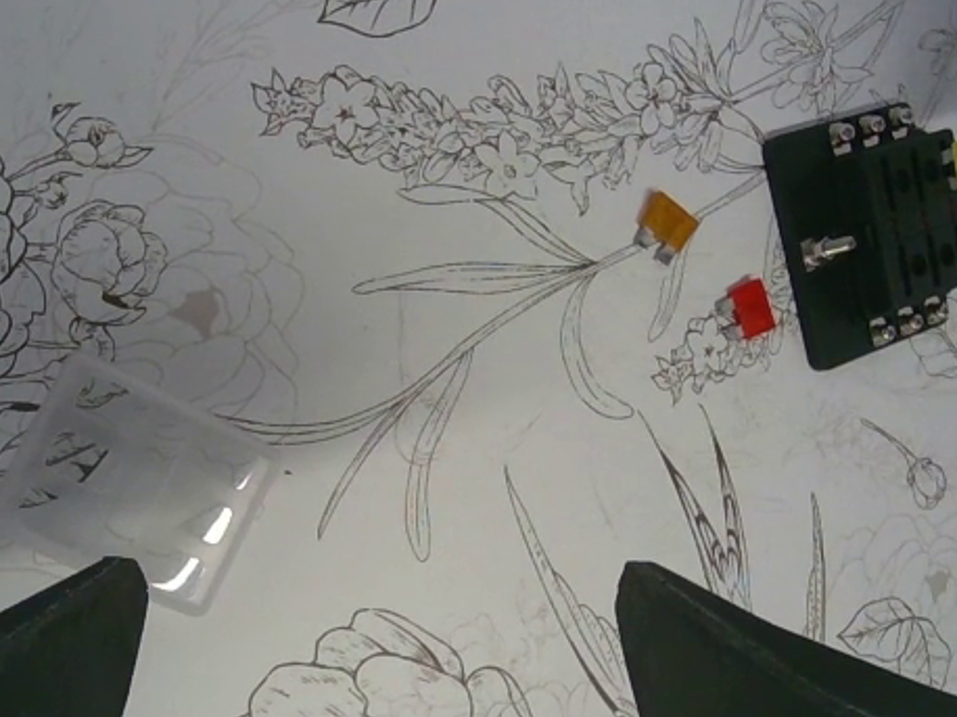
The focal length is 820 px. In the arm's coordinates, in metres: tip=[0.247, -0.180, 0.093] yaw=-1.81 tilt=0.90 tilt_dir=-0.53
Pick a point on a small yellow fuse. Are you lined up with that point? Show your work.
Small yellow fuse: pixel (667, 224)
Where the gripper would land if lowered vertically: (258, 530)
Offset right in the picture ≈ 0.139 m
Offset up in the picture ≈ 0.099 m
Picture right, in the arm's axes = (cos(yaw), sin(yaw)) = (cos(-1.81), sin(-1.81)) = (-0.237, -0.972)
Picture up, in the arm's axes = (-sin(yaw), cos(yaw)) = (0.972, -0.237)
Move = offset right × picture right + offset up × picture up = 0.139 × (-0.237, -0.972) + 0.099 × (0.972, -0.237) = (0.063, -0.159) m
Goal = tip + move = (0.247, -0.180) + (0.063, -0.159) = (0.310, -0.339) m
Length of the move = √(0.063² + (-0.159)²) = 0.171 m
Lined up (within 0.02 m)? 0.171 ≥ 0.02, so no
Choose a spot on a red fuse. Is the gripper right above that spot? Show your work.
Red fuse: pixel (751, 308)
Where the gripper would land if lowered vertically: (258, 530)
Offset right in the picture ≈ 0.174 m
Offset up in the picture ≈ 0.073 m
Picture right, in the arm's axes = (cos(yaw), sin(yaw)) = (cos(-1.81), sin(-1.81)) = (-0.237, -0.972)
Picture up, in the arm's axes = (-sin(yaw), cos(yaw)) = (0.972, -0.237)
Move = offset right × picture right + offset up × picture up = 0.174 × (-0.237, -0.972) + 0.073 × (0.972, -0.237) = (0.030, -0.186) m
Goal = tip + move = (0.247, -0.180) + (0.030, -0.186) = (0.277, -0.366) m
Length of the move = √(0.030² + (-0.186)²) = 0.188 m
Lined up (within 0.02 m)? 0.188 ≥ 0.02, so no
